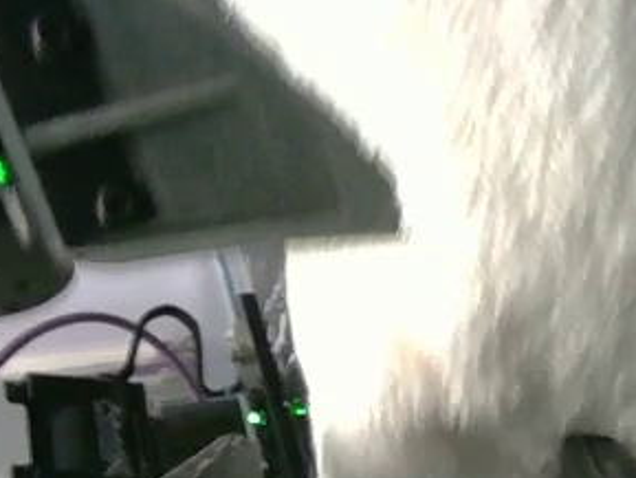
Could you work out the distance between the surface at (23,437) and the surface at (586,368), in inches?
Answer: 16.2 inches
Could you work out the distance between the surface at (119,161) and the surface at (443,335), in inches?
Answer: 2.8 inches
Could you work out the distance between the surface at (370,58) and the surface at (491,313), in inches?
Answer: 1.4 inches
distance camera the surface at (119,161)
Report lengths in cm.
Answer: 17.4 centimeters
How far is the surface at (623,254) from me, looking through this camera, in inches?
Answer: 4.6 inches
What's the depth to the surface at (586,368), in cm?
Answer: 12.5 centimeters
